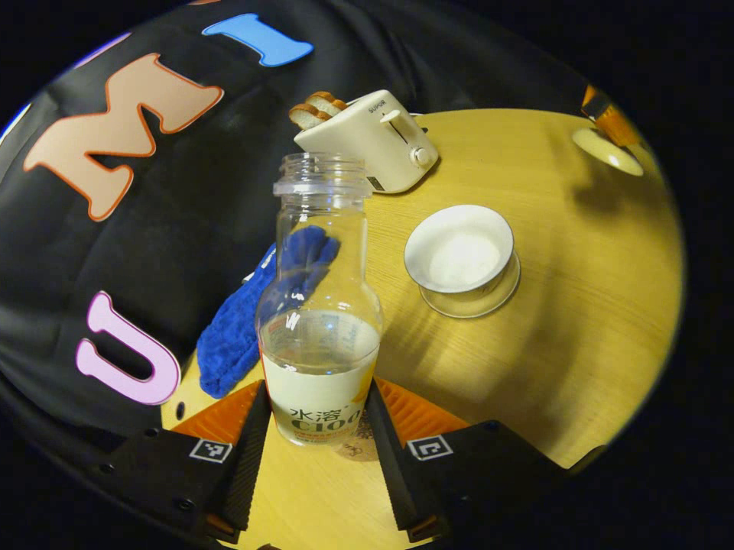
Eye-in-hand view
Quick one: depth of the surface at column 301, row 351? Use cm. 8.8 cm
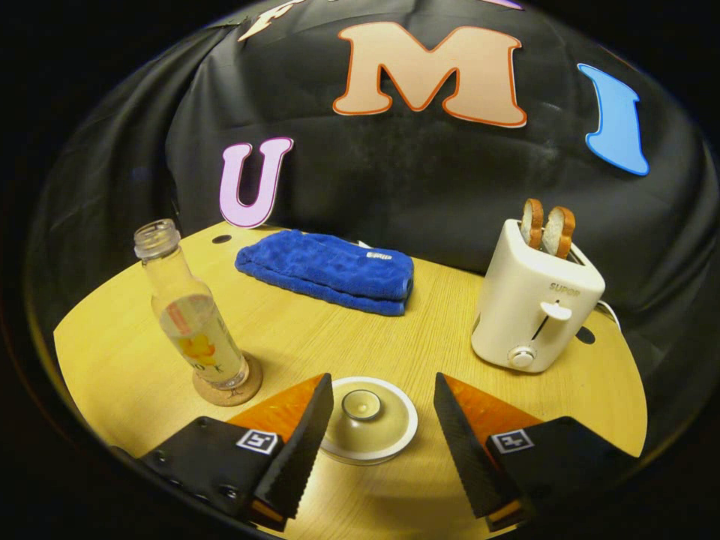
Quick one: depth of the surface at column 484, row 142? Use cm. 34.2 cm
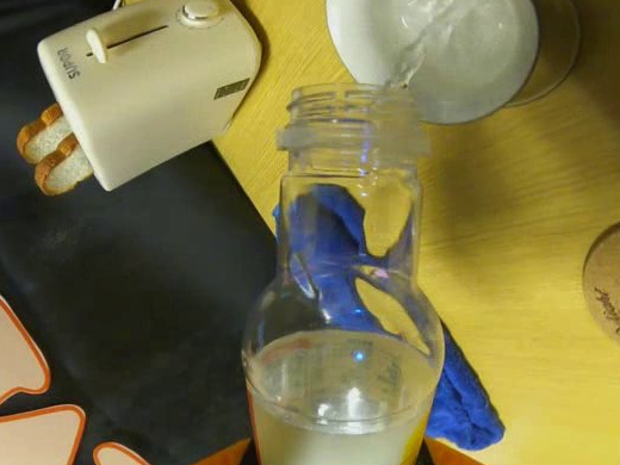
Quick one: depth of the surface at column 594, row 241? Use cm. 14.7 cm
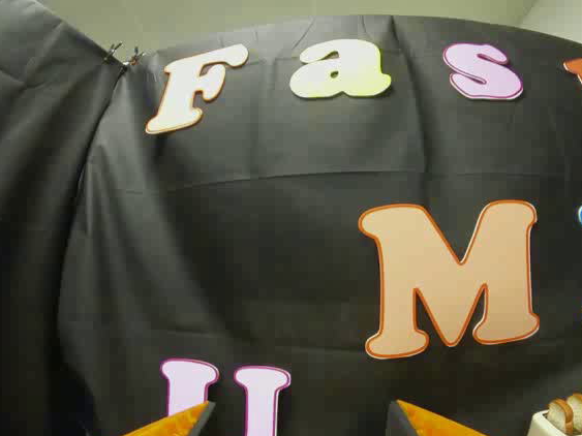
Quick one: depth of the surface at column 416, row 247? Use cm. 55.9 cm
